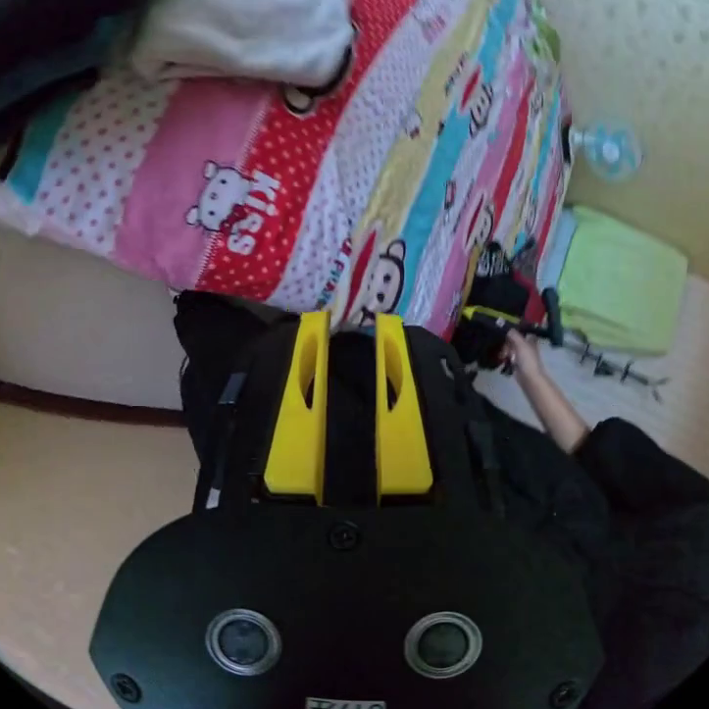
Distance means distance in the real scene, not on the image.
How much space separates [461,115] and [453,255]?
0.376 m

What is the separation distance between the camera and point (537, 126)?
0.753m

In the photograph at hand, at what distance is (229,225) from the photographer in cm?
32.2

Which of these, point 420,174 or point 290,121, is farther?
point 420,174

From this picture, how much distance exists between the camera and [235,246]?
342 millimetres

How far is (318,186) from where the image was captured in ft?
1.203

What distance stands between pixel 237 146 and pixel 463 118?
582mm

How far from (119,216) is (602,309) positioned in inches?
108.26

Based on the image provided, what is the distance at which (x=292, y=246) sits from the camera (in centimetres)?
38.9

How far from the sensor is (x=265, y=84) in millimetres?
244

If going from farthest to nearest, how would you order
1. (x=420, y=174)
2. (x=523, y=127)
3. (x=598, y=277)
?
(x=598, y=277) → (x=523, y=127) → (x=420, y=174)

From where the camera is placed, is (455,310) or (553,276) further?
(553,276)

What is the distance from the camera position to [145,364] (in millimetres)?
888

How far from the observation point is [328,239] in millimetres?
418

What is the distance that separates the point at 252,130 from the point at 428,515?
16.55 inches

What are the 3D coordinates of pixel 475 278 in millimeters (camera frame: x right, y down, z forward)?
(362, -222, 758)

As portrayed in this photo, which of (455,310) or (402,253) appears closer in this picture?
(402,253)

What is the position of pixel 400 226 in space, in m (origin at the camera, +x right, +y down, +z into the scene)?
(0.095, -0.259, 0.518)

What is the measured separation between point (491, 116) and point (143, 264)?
934mm

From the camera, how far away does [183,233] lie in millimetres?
292

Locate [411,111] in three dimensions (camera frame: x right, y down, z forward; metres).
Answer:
(0.114, -0.478, 0.407)

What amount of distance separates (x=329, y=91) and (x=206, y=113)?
195mm

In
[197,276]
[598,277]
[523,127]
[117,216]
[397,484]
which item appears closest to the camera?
[397,484]
